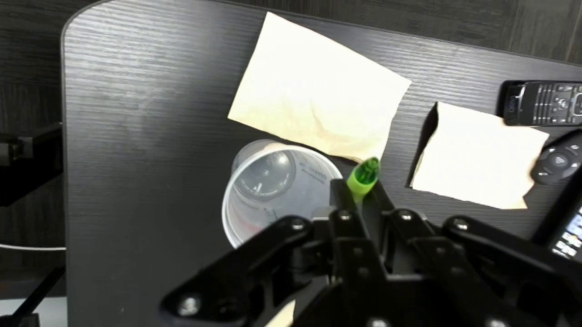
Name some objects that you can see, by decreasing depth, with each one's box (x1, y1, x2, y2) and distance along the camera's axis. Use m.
- black remote control: [531, 129, 582, 184], 0.401 m
- beige paper napkin: [411, 102, 548, 209], 0.388 m
- black remote control: [501, 80, 582, 126], 0.366 m
- beige paper napkin: [228, 13, 411, 162], 0.325 m

